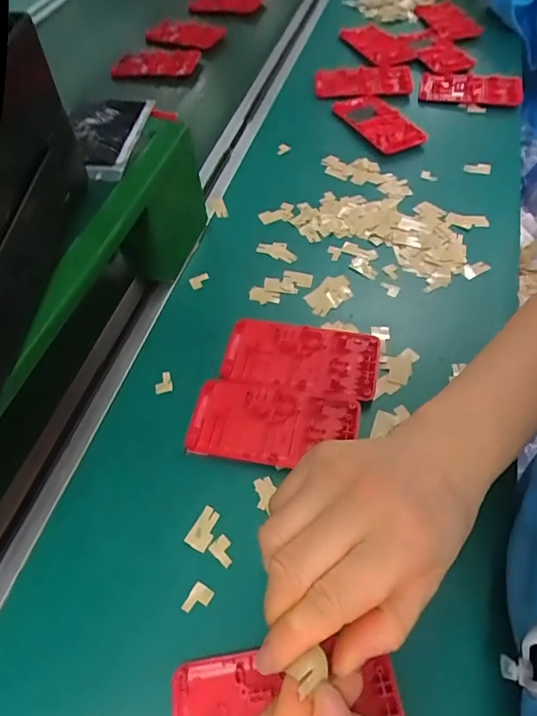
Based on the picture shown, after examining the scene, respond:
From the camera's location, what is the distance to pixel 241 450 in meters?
0.34

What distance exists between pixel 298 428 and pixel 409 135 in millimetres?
382

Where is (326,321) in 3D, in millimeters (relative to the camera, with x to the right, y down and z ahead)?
(51, -32, 421)

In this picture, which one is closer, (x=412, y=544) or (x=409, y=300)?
(x=412, y=544)

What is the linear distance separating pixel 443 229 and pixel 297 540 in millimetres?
380

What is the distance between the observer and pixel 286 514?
204mm

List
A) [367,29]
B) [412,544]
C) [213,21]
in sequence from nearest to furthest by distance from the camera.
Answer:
[412,544] → [367,29] → [213,21]

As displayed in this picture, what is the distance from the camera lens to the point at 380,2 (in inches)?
32.01

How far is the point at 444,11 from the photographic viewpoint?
0.76m

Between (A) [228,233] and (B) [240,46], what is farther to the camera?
(B) [240,46]

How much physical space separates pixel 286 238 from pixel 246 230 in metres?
0.04

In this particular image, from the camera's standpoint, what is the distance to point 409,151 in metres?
0.55

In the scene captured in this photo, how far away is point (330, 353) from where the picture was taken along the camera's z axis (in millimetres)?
396

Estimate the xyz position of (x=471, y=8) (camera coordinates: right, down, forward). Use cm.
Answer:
(33.8, -58.0, 79.6)

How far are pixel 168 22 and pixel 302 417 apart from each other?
75.0 cm

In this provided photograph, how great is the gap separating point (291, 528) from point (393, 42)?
75.6 centimetres

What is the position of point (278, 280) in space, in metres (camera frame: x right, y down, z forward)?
(0.010, -0.072, 0.448)

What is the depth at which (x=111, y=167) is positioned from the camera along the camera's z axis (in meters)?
0.37

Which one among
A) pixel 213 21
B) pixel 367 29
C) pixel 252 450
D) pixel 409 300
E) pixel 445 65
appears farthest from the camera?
pixel 213 21

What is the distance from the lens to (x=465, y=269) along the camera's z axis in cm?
45.0

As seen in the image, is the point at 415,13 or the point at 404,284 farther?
the point at 415,13

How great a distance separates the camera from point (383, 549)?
18.3 centimetres

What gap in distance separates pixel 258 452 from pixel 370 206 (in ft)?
0.98
